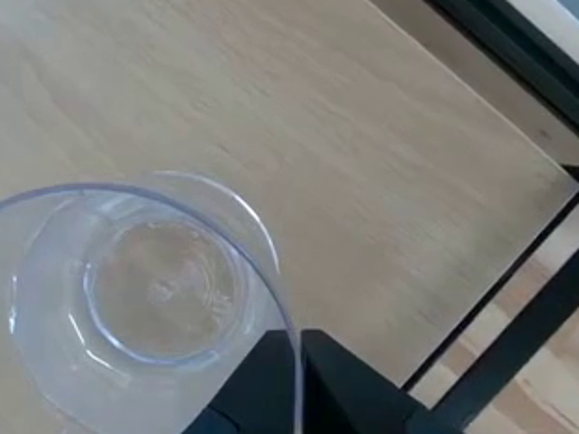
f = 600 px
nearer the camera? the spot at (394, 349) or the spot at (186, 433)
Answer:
the spot at (186, 433)
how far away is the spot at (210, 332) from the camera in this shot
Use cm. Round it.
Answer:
approximately 18 centimetres
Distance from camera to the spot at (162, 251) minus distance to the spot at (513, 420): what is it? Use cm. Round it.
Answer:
approximately -17 centimetres
